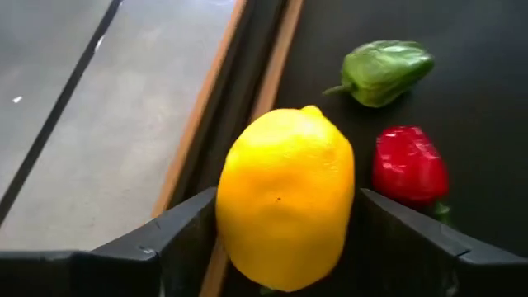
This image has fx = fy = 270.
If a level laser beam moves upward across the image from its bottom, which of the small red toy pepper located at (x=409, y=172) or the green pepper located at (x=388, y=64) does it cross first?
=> the small red toy pepper
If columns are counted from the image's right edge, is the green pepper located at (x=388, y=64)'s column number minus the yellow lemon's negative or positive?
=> negative
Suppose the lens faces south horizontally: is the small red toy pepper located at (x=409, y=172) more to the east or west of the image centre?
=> west
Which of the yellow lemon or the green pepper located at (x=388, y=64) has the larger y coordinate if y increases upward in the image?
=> the green pepper
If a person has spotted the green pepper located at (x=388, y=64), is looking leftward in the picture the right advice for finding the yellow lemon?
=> yes
